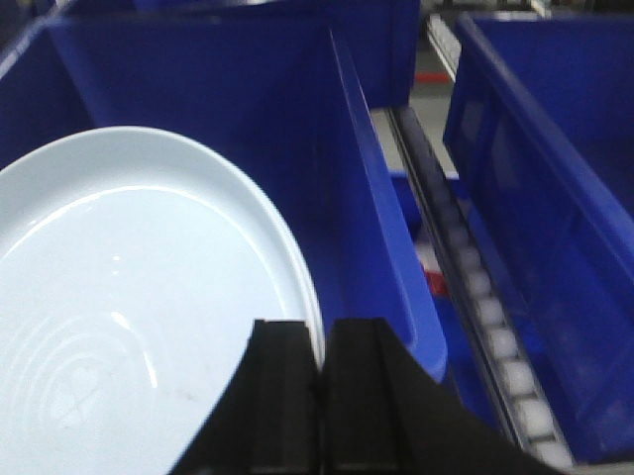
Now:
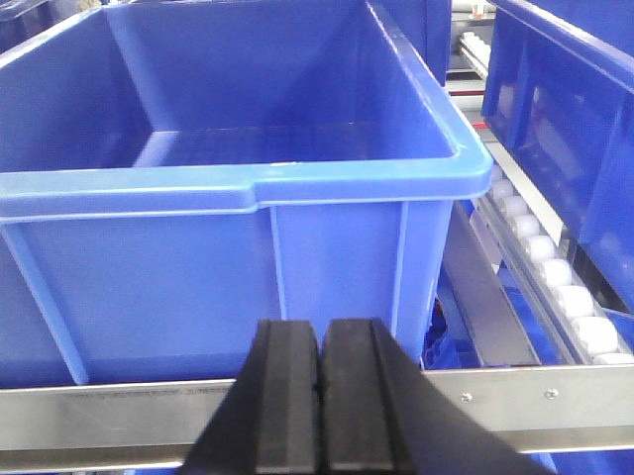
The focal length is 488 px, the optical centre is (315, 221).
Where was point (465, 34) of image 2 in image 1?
[431, 16]
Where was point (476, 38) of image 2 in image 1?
[444, 26]
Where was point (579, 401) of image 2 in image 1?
out of view
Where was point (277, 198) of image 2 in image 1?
hidden
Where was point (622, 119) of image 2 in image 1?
[573, 221]
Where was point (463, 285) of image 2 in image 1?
hidden
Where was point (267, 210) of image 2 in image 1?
hidden
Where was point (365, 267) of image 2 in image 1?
hidden
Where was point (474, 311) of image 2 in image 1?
hidden
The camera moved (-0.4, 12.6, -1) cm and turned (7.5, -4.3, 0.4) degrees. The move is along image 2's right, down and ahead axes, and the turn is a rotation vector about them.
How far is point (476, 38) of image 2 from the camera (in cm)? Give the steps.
Match in image 1: (444, 26)
Lens distortion: small
Without the rotation = (444, 26) rotated by (-7.5, 4.3, -0.4) degrees = (477, 92)
Parallax in y = 92 − 38 = 54 px
Pixels from centre = 92 − 221 = -129 px
Depth = (focal length × move down − pixels from centre × move ahead) / parallax = (488 × 12.6 − (-129) × (-1)) / 54 = (6148.8 − 129) / 54 = 6019.8 / 54 = 111.5 cm
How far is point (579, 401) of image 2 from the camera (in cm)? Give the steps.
Match in image 1: out of view, so can't triangulate
Depth ≈ 32.8 cm
